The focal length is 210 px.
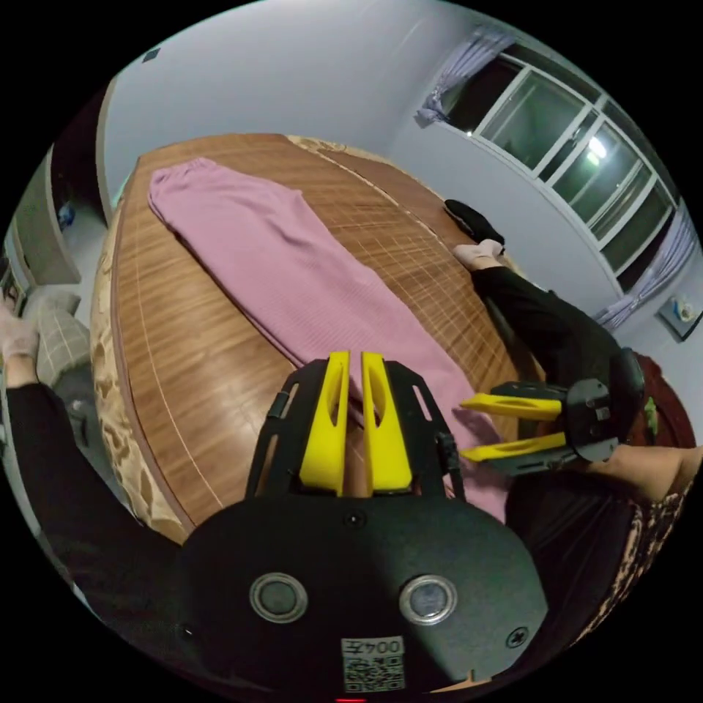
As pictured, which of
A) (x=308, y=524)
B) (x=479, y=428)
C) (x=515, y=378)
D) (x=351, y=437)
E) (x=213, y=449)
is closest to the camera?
(x=308, y=524)

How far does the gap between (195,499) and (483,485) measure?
0.36m

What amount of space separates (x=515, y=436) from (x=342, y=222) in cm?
58.3

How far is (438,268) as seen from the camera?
468 mm

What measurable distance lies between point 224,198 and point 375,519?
0.51 meters

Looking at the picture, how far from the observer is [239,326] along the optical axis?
219 mm

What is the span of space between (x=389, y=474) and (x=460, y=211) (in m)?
1.15

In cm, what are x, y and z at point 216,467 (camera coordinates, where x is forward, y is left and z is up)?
(15.1, 12.8, -10.1)

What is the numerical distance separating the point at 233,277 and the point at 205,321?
0.07m

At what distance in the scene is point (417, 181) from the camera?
0.99 meters

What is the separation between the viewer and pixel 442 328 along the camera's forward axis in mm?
365

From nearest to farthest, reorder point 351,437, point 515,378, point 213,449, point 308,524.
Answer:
point 308,524, point 213,449, point 351,437, point 515,378

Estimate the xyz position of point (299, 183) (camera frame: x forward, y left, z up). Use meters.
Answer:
(0.434, 0.148, 0.479)

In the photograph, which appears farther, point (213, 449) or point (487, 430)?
point (487, 430)

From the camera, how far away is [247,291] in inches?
9.04

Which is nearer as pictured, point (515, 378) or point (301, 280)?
point (301, 280)

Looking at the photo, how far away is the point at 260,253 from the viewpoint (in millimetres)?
261

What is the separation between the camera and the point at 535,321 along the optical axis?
14.99 inches

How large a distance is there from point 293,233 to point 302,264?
0.07 meters

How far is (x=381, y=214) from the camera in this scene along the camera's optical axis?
19.40 inches

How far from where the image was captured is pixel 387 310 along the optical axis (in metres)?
0.30

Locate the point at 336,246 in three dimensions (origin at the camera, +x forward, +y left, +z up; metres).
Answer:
(0.325, 0.030, 0.193)

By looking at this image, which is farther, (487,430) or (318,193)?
(318,193)
